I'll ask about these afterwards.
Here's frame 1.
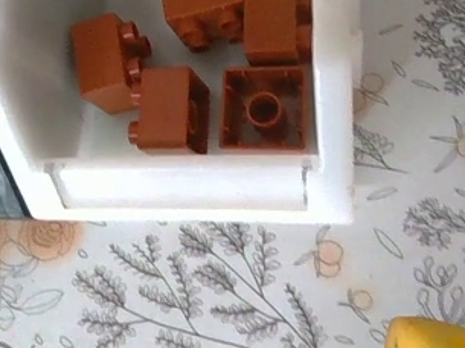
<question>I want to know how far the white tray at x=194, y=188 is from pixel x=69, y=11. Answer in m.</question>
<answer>0.092 m</answer>
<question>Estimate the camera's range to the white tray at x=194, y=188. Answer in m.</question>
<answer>0.206 m</answer>
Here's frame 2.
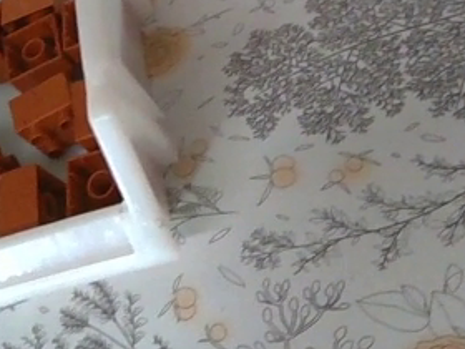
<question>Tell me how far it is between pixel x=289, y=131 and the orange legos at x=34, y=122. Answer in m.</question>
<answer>0.118 m</answer>
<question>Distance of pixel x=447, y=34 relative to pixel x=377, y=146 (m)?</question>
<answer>0.061 m</answer>
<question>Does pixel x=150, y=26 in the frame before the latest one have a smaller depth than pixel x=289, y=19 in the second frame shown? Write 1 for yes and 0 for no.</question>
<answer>1</answer>
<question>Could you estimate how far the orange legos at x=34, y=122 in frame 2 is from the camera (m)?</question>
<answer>0.295 m</answer>
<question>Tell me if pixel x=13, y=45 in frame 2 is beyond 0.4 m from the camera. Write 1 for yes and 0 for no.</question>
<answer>0</answer>
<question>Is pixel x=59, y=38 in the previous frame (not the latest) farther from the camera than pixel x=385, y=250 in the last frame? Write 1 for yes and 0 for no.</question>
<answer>0</answer>
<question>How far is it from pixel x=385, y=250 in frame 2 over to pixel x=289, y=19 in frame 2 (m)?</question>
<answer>0.121 m</answer>
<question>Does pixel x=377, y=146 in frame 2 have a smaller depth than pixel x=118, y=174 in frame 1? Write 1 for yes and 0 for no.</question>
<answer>0</answer>
